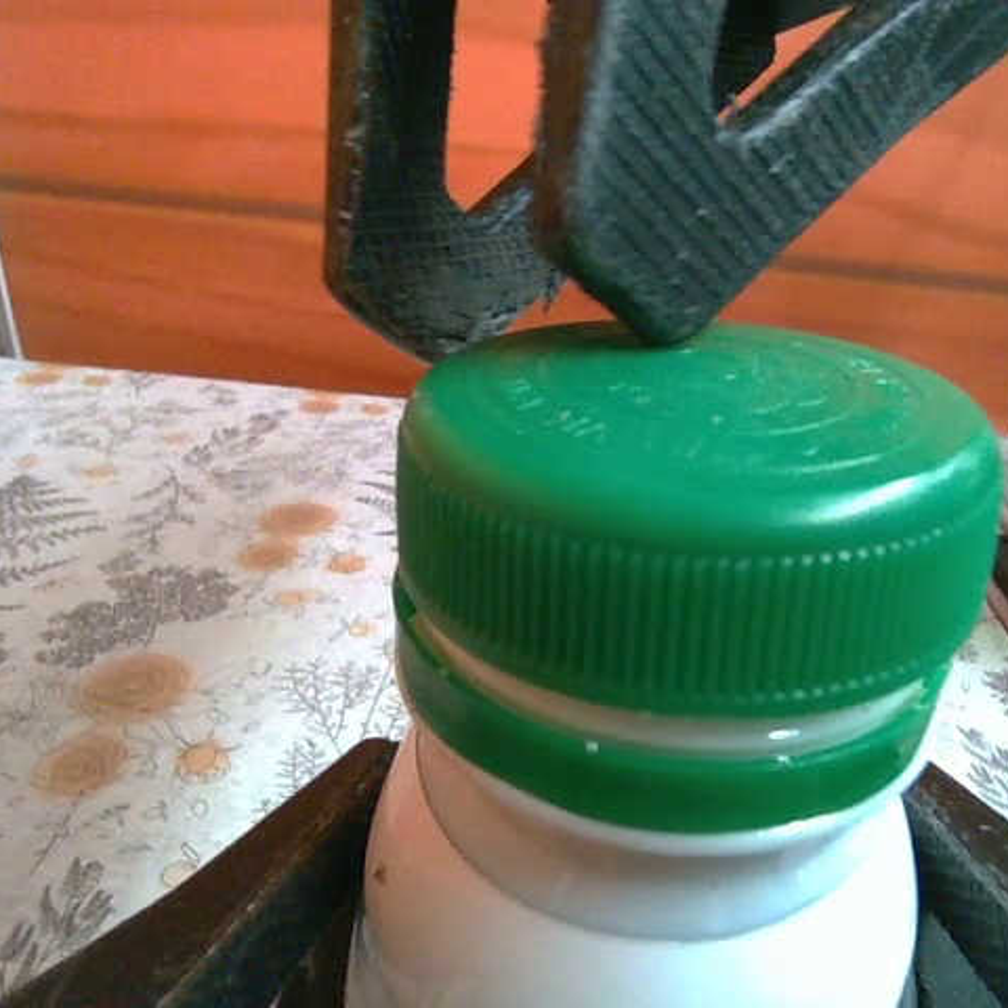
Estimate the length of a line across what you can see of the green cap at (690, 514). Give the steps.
Physical span ≈ 4.4 cm
Opposite edges: (401, 427), (982, 602)
Apparent span = √((982 − 401)² + (602 − 427)²) = 607 px
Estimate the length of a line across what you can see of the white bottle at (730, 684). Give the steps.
Physical span ≈ 4.1 cm
Opposite edges: (400, 653), (933, 704)
Apparent span = √((933 − 400)² + (704 − 653)²) = 535 px
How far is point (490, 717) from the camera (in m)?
0.057
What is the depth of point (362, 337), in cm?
65.9
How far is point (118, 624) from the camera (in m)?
0.346
